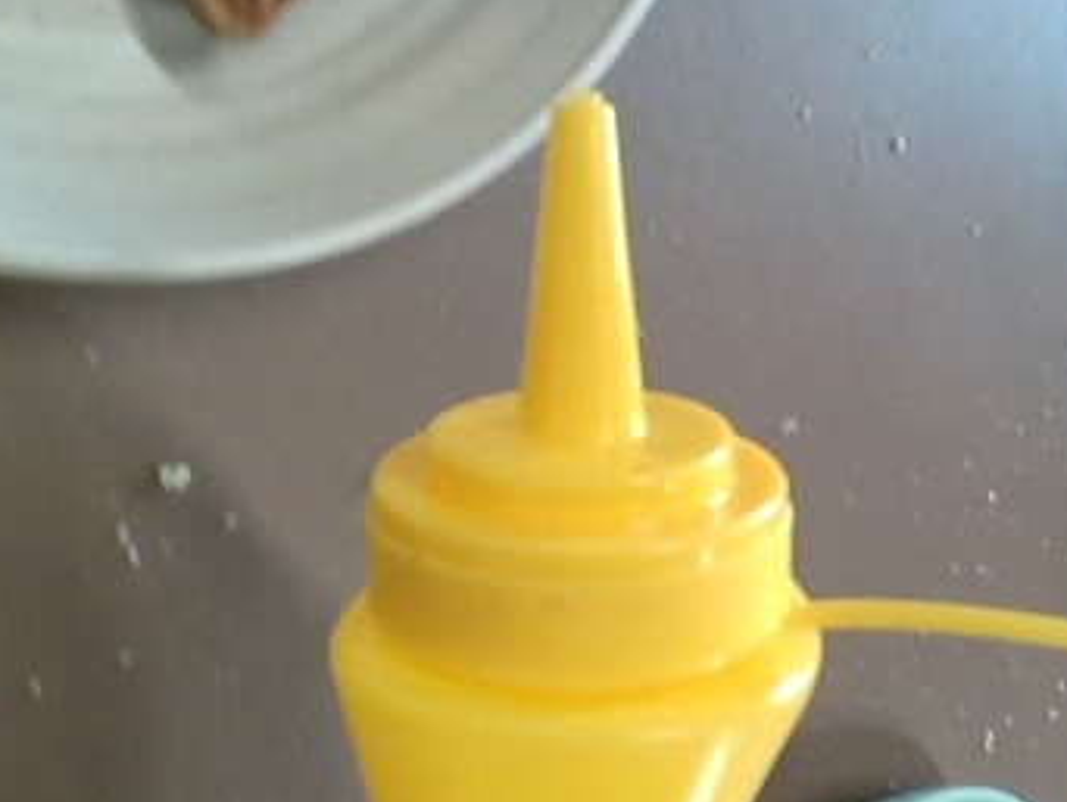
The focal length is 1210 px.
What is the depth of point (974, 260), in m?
0.316
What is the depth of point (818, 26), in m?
0.257
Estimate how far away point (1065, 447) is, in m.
0.371
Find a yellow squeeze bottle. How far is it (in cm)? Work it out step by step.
Pixel: (578, 653)
Edge pixels: (360, 598), (762, 778)
Size in the image = √((762 - 360)² + (778 - 598)²) = 440 px
Physical size ≈ 4.1 cm
Distance from the camera = focal length · physical size / size in the image = 1210 · 4.1 / 440 = 11.3 cm
